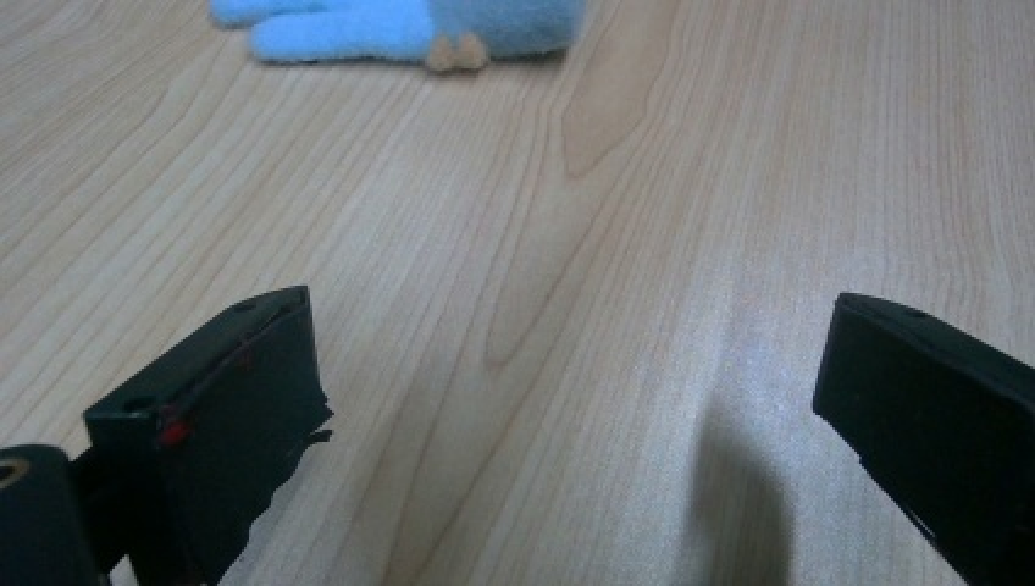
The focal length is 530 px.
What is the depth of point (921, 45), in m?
0.172
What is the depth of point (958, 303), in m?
0.124
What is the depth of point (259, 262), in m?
0.132
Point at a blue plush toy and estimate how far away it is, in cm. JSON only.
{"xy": [447, 32], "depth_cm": 15.9}
